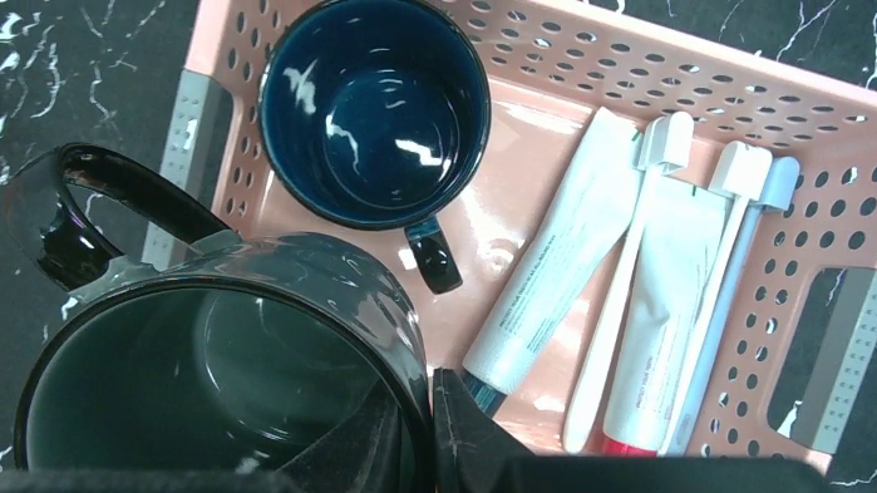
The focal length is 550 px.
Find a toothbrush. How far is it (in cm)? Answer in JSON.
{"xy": [669, 131], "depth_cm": 26.2}
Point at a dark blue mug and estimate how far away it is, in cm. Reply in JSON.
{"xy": [374, 106], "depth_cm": 28.0}
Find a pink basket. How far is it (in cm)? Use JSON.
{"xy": [574, 57], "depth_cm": 24.1}
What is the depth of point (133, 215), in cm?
29.7
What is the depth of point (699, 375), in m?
0.297
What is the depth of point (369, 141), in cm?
28.5
